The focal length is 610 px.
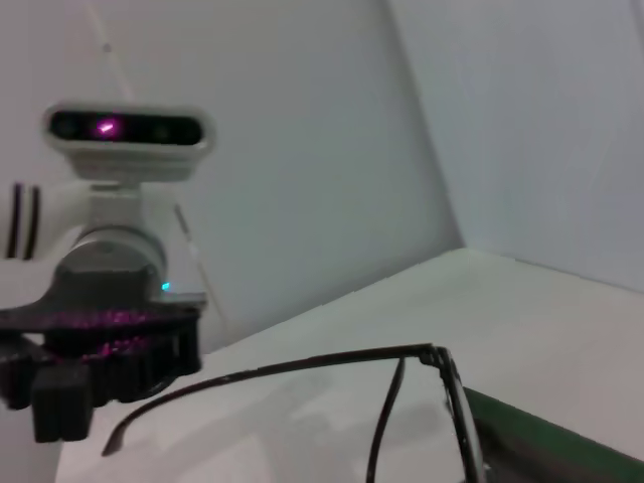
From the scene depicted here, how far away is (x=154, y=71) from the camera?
2.274 ft

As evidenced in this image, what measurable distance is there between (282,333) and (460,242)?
0.307m

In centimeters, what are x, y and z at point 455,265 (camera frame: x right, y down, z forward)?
(17.4, 3.0, 83.8)

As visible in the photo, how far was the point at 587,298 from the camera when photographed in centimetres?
62.1

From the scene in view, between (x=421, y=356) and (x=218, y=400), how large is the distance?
8.72 inches

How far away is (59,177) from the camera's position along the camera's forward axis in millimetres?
676

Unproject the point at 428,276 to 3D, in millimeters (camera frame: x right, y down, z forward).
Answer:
(135, 45, 828)

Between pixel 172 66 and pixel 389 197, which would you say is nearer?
pixel 172 66

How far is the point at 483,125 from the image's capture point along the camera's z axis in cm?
69.3

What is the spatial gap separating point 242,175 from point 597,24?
1.410 feet

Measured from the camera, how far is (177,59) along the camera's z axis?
27.55 inches

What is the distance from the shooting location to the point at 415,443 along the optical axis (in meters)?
0.486

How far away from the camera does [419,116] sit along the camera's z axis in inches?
32.92

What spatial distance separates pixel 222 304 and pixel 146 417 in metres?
0.170

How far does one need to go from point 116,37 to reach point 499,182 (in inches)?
18.14

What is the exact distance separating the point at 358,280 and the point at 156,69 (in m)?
0.380

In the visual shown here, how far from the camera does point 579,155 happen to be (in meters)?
0.568

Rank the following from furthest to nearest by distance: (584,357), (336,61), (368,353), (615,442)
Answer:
(336,61)
(368,353)
(584,357)
(615,442)

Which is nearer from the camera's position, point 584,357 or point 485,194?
point 584,357

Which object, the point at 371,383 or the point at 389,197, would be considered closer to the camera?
the point at 371,383

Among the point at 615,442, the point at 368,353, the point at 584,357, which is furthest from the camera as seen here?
the point at 368,353

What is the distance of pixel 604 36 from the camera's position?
479 mm

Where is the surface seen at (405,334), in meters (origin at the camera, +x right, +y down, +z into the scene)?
(0.085, 0.102, 0.679)
